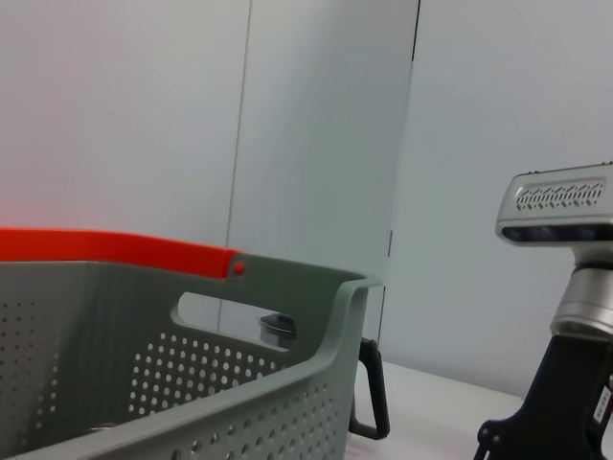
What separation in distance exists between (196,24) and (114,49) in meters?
0.104

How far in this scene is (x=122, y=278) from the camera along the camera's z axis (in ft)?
1.519

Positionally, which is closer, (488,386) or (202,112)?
(202,112)

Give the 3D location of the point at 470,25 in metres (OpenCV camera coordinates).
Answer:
(0.269, -0.330, 0.930)

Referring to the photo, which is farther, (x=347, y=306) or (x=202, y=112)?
(x=202, y=112)

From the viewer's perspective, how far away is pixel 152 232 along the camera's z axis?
0.539 metres

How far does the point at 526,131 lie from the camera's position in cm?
88.2

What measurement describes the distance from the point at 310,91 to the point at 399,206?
0.311 meters

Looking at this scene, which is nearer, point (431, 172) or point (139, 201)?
point (139, 201)

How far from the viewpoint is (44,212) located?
44.6cm

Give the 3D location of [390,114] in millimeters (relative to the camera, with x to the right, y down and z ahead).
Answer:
(143, -190, 927)

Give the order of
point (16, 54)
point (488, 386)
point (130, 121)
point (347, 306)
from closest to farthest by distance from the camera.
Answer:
point (347, 306) → point (16, 54) → point (130, 121) → point (488, 386)

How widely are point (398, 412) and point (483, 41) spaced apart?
0.584m

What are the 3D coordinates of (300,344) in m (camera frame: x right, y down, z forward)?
(0.000, 0.075, 0.393)

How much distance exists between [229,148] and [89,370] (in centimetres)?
26.7

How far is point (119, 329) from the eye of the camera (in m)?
0.462

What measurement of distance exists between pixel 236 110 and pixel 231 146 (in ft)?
0.125

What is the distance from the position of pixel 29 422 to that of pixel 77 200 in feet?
0.558

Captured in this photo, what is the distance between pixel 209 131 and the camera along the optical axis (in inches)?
23.11

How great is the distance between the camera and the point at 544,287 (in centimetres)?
86.3

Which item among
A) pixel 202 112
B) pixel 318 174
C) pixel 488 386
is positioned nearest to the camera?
pixel 202 112

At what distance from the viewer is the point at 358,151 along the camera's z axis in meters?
0.855

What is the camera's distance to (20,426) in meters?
0.427
